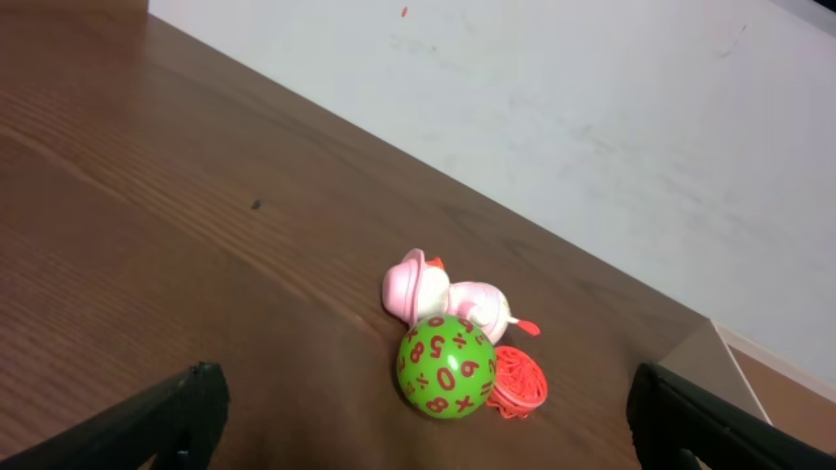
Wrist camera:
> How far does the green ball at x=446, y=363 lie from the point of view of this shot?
~25.2 centimetres
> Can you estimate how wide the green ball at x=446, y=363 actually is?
~6.2 centimetres
